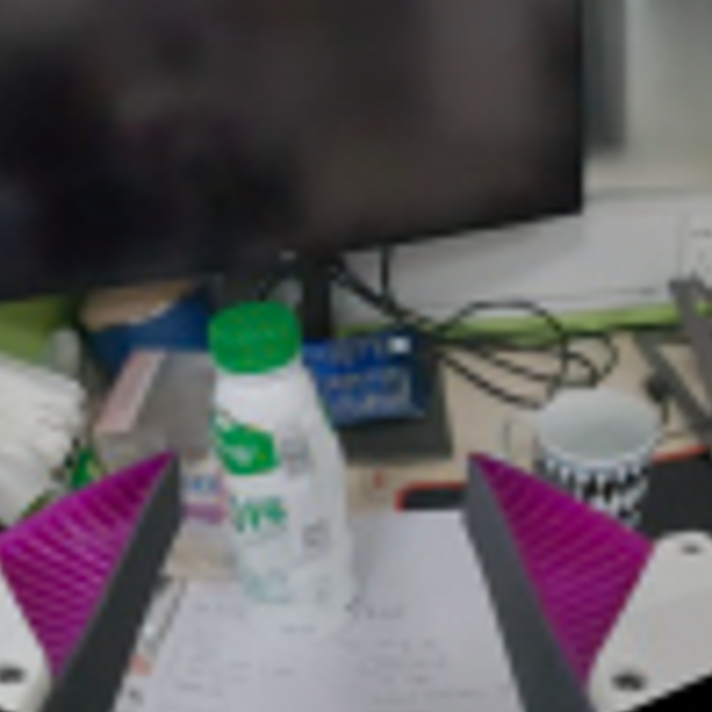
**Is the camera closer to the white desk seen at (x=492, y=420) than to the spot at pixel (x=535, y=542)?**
no

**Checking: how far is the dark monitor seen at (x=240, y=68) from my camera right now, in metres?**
approximately 0.445 m

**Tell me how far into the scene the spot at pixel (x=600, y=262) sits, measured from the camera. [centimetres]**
approximately 63.8 cm

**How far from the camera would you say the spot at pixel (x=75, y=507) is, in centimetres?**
approximately 12.0 cm

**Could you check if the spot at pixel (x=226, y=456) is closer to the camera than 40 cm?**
yes

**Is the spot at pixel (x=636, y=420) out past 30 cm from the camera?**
yes

